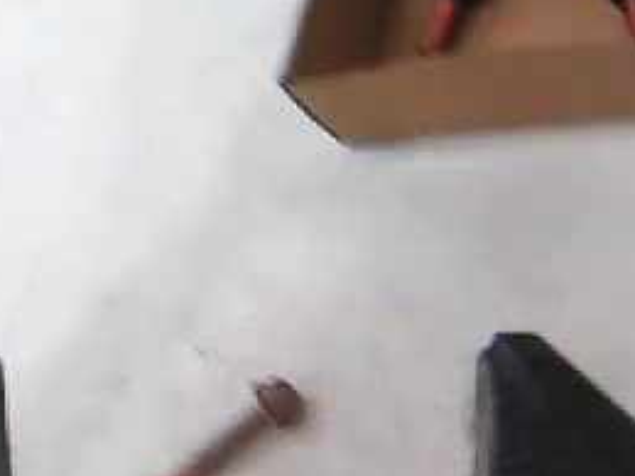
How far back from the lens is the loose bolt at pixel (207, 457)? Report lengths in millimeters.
About 449 mm.
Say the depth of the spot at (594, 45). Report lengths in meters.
0.398 m.
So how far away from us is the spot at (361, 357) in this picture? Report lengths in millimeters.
About 441 mm.
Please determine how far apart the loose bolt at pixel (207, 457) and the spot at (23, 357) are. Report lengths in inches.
Around 5.0 in.
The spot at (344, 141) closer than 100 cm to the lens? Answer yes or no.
yes
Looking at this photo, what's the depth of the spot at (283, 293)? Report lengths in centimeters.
Close to 47.3 cm.
